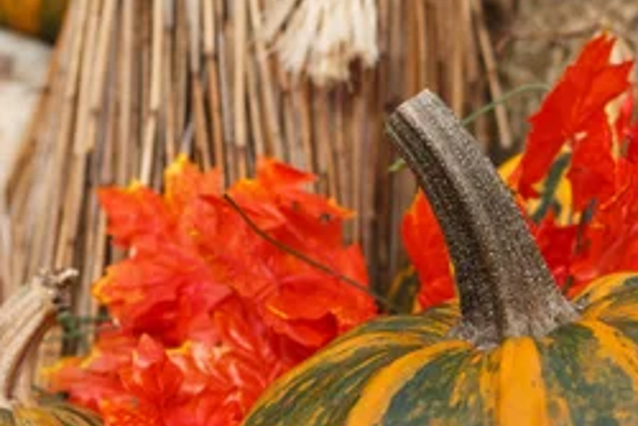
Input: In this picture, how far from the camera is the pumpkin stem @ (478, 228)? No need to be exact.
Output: Roughly 92 cm.
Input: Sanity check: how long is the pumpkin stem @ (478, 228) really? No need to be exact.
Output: 10 cm, roughly.
